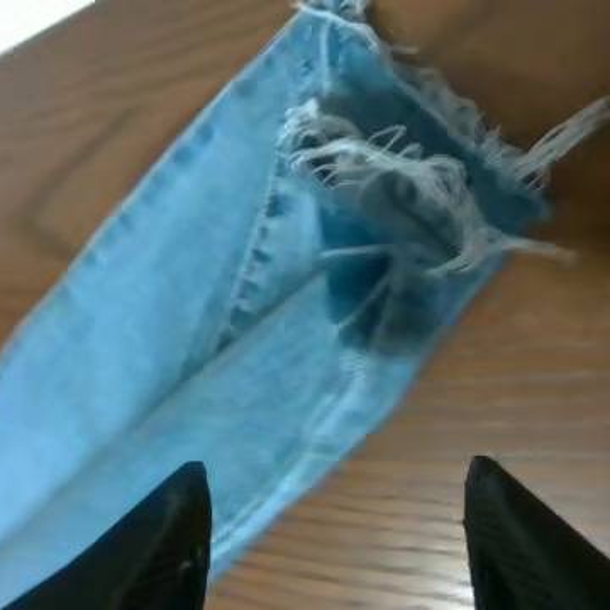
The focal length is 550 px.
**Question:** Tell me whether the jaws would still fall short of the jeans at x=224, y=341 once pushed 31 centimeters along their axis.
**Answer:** No.

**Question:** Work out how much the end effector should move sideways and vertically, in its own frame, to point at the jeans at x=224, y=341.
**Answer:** Left by 0.046 meters, down by 0.039 meters.

